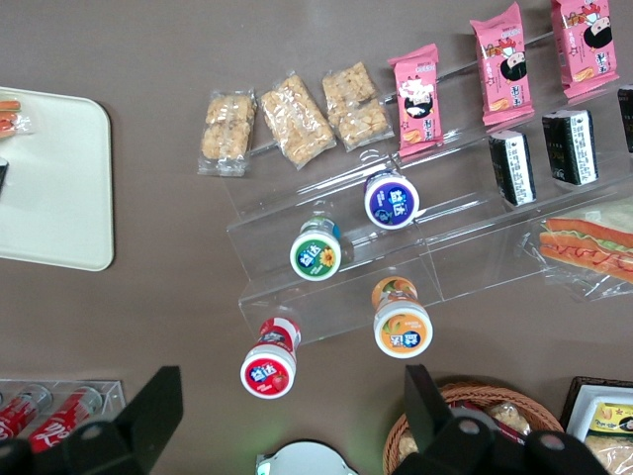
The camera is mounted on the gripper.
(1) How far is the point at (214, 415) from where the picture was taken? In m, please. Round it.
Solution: 0.69 metres from the camera.
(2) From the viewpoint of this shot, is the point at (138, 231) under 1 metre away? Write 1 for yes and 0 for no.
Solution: 1
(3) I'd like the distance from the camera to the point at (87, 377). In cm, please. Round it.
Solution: About 68 centimetres.
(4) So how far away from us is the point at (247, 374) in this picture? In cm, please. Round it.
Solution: The camera is 38 centimetres from the point at (247, 374).
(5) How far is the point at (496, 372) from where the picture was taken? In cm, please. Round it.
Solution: The camera is 62 centimetres from the point at (496, 372).
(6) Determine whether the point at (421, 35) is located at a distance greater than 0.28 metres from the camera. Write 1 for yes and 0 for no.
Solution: 1
